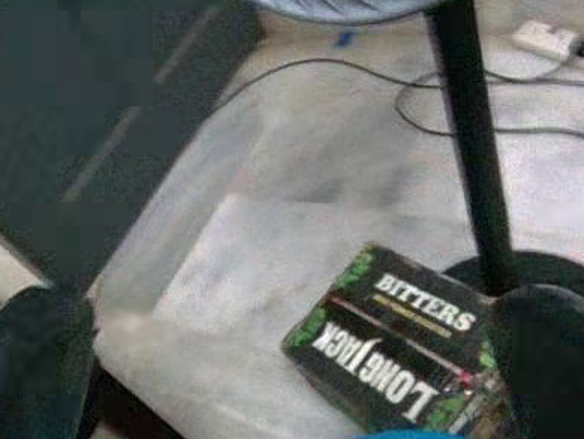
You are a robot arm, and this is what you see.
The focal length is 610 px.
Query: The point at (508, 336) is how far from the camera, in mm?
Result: about 98 millimeters
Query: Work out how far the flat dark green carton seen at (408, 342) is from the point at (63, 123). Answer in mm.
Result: about 647 millimeters
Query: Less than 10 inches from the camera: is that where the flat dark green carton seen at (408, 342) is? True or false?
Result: false
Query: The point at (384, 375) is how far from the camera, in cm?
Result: about 65.7 centimeters
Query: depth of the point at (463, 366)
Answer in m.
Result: about 0.625 meters
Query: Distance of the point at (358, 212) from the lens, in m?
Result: about 0.977 meters
